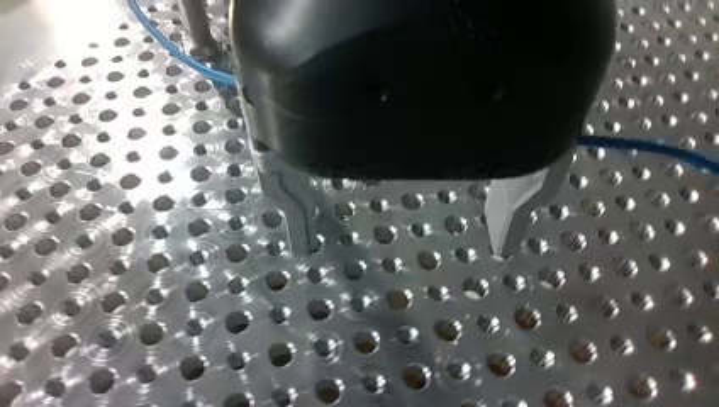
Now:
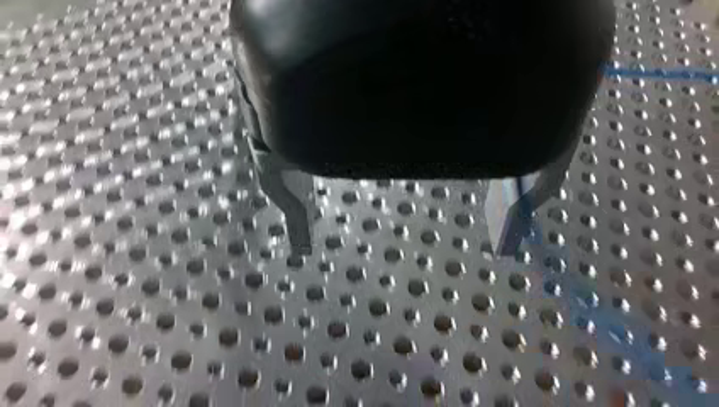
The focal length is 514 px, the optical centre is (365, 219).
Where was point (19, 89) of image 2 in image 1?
out of view
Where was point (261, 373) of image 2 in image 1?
out of view
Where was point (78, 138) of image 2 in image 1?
[82, 299]
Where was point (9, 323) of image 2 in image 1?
out of view
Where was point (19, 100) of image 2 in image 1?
out of view
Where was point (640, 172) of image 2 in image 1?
out of view
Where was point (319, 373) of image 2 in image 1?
out of view
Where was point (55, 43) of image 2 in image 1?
out of view
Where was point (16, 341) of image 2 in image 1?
out of view
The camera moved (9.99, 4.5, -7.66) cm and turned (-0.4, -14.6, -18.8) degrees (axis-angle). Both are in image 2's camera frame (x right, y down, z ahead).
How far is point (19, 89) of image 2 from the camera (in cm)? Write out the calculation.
In image 1: out of view, so can't triangulate
Estimated depth ≈ 30.5 cm
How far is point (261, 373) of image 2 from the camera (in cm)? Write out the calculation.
In image 1: out of view, so can't triangulate
Estimated depth ≈ 20.4 cm
